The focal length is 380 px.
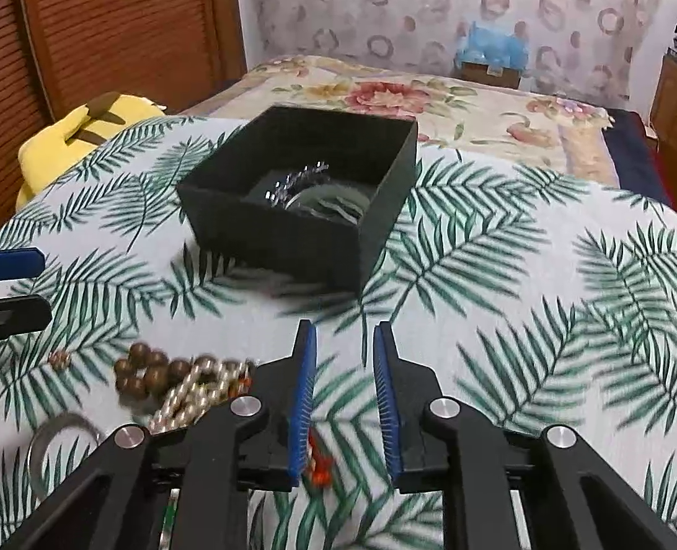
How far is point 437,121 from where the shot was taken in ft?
3.31

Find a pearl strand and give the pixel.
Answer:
(189, 395)

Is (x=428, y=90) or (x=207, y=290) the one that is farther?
(x=428, y=90)

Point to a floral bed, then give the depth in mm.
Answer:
[440,101], 1097 mm

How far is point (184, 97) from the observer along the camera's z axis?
1141mm

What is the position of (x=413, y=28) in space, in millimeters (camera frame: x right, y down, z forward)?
(400, -1306, 1709)

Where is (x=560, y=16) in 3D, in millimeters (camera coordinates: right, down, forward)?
(1121, -1268, 1346)

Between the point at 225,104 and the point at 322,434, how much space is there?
1094 mm

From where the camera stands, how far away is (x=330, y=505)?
149mm

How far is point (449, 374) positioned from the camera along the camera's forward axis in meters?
0.19

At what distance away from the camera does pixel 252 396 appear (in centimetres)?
8.3

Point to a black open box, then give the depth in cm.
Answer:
(285, 225), 20.6 cm

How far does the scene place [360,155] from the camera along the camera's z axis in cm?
29.3

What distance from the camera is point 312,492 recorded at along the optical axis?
0.504 ft

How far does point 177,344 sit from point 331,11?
2.17 meters

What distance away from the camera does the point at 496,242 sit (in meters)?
0.25

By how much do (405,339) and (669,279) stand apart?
0.21 meters

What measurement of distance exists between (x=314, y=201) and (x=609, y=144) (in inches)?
43.46

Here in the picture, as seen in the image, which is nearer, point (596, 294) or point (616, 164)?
point (596, 294)

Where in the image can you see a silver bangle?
[44, 440]
